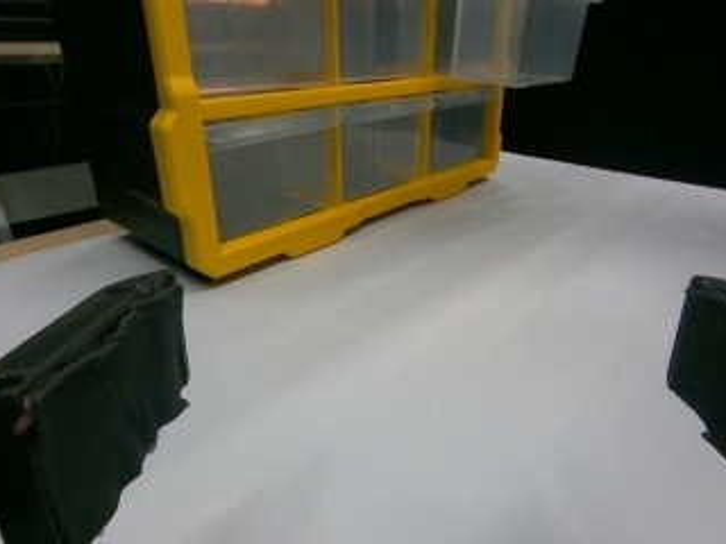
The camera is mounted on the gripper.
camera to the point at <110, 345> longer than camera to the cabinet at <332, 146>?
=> No
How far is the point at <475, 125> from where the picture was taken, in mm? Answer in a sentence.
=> In this image, the depth of the point at <475, 125> is roughly 534 millimeters.
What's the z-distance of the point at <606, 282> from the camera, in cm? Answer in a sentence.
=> Seen from the camera, the point at <606, 282> lies at a depth of 34.6 centimeters.
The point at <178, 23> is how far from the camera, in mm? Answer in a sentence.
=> Along the camera's viewing axis, the point at <178, 23> is 271 millimeters out.
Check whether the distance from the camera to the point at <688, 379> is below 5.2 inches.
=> Yes
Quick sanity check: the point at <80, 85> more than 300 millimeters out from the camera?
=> Yes
